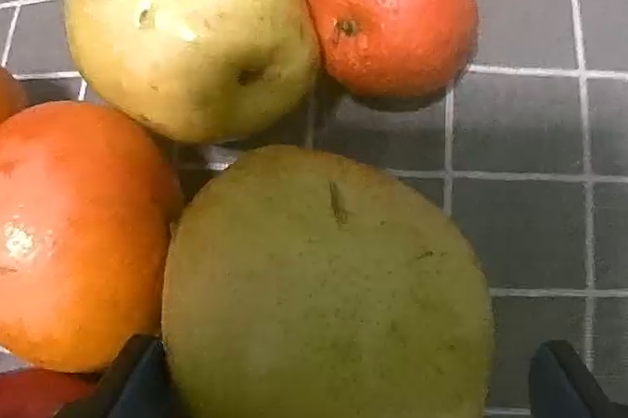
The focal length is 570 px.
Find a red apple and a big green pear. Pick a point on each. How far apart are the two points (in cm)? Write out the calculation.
Red apple: at (7, 410), depth ≈ 10.0 cm
Big green pear: at (326, 305), depth ≈ 9.2 cm
Offset across the image ≈ 7.4 cm
Depth offset = 10.0 − 9.2 = 0.8 cm
Distance = √(offset across the image² + depth offset²) = √(7.4² + 0.8²) = 7.4 cm
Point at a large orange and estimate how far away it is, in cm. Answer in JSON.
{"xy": [70, 200], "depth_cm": 10.5}
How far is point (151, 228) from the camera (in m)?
0.117
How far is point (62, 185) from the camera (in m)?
0.105
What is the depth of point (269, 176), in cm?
10.6
